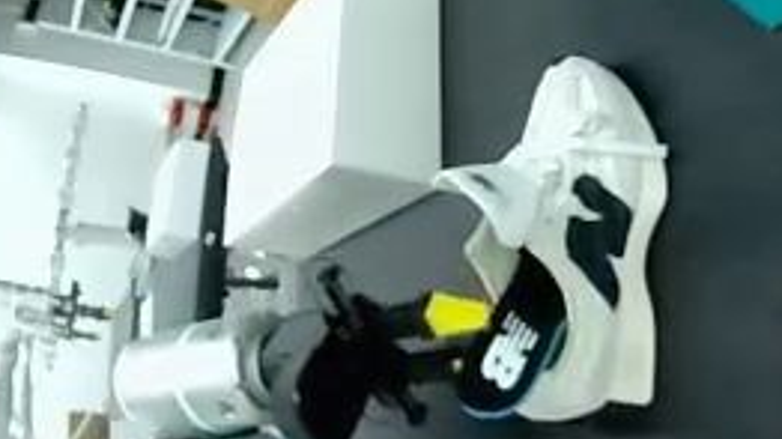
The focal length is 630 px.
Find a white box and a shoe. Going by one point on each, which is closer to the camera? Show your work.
White box: pixel (341, 126), depth: about 63.2 cm
Shoe: pixel (574, 201), depth: about 44.1 cm
Compare the depths: 44.1 < 63.2
Closer to the camera: shoe
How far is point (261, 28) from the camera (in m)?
4.388
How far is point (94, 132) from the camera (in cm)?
432.6
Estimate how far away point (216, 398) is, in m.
0.470
